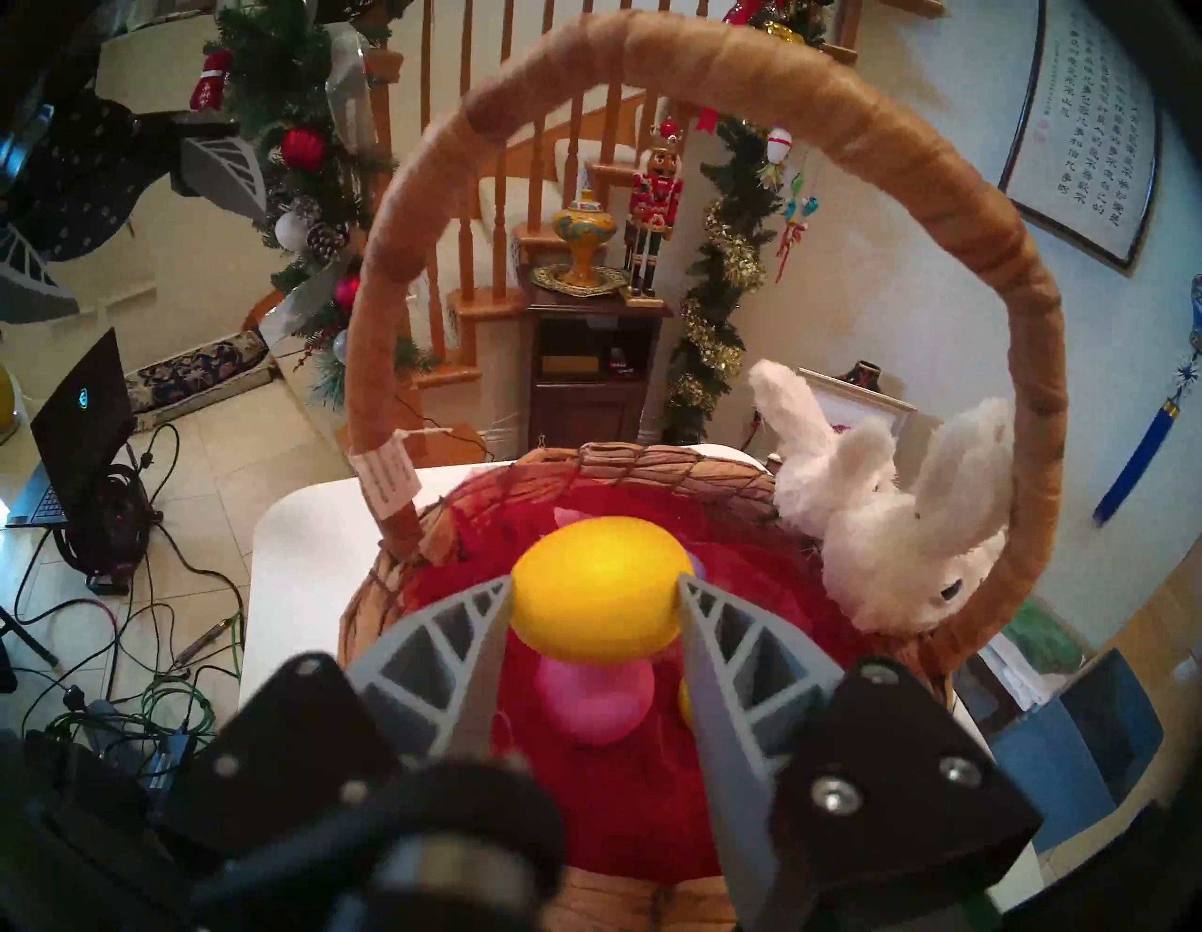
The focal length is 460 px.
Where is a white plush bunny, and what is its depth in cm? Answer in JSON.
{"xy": [892, 522], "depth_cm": 16.0}
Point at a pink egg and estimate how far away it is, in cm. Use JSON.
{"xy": [595, 703], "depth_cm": 13.4}
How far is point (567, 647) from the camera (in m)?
0.114
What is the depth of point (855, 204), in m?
1.026
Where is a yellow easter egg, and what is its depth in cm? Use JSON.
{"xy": [595, 585], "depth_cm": 11.4}
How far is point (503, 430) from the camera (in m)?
1.483
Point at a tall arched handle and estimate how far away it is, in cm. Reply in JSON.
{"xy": [703, 72], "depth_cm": 6.6}
